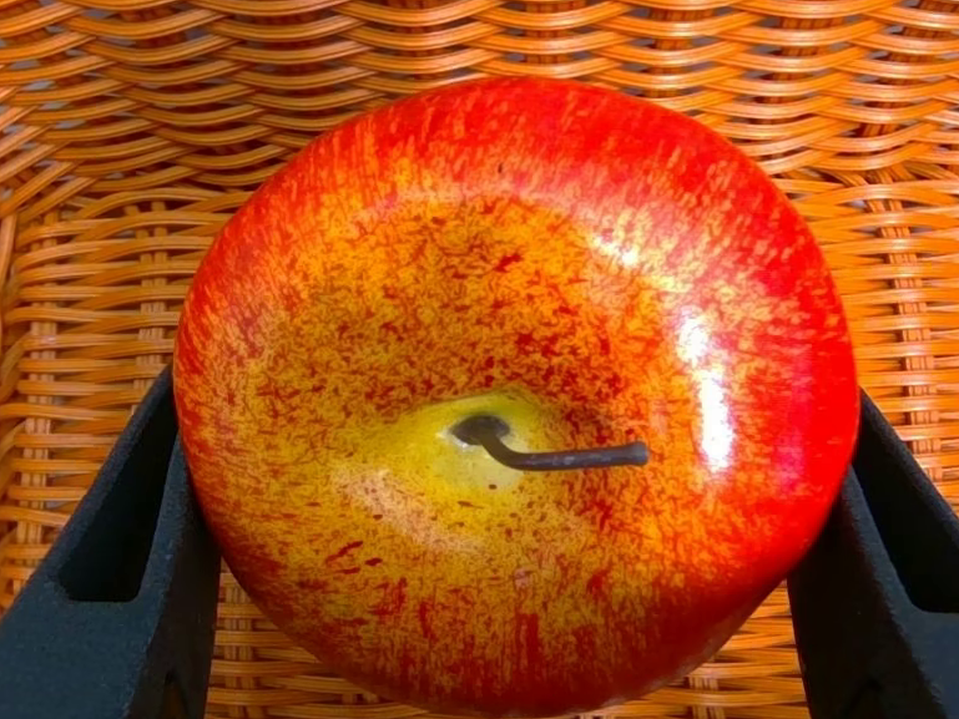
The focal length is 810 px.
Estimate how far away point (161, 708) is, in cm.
7.4
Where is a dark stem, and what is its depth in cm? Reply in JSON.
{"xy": [481, 430], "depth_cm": 8.1}
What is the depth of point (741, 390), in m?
0.08
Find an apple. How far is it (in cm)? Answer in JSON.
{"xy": [520, 399], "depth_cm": 8.0}
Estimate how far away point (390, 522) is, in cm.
8.2
